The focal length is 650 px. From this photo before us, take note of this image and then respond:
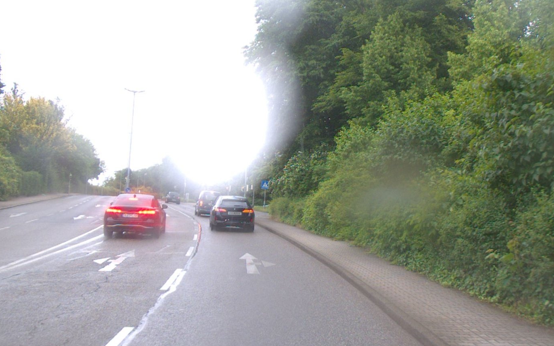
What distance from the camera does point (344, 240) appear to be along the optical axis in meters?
22.3

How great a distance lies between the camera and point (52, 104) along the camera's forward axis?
78.1 metres

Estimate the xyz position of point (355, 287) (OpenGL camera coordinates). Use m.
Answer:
(1.34, -1.88, -11.06)

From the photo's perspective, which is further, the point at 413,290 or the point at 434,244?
the point at 434,244

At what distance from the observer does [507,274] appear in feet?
28.2

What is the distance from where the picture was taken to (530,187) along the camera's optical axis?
9490 millimetres

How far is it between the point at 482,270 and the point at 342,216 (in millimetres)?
13759

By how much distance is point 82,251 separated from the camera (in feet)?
55.9

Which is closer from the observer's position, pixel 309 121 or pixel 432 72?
pixel 432 72

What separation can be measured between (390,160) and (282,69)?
29800mm

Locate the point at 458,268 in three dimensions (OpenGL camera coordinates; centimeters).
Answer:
(320, -160, -1130)

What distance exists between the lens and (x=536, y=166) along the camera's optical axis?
361 inches

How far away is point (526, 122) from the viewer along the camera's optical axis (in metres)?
9.51

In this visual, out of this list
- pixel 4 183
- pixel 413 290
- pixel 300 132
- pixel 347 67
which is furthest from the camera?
pixel 4 183

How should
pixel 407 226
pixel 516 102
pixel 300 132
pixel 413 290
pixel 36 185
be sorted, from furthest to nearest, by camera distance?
pixel 36 185 → pixel 300 132 → pixel 407 226 → pixel 413 290 → pixel 516 102

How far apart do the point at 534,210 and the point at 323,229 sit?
1865 cm

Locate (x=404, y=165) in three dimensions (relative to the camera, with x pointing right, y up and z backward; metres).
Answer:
(3.13, 0.17, -15.84)

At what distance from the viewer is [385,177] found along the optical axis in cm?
1793

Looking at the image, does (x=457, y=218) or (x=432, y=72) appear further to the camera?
(x=432, y=72)

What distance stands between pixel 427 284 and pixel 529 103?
332 centimetres

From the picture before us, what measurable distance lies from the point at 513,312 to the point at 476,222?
2373 mm

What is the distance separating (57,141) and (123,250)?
65.0 metres

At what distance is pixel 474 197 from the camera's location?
11877 millimetres
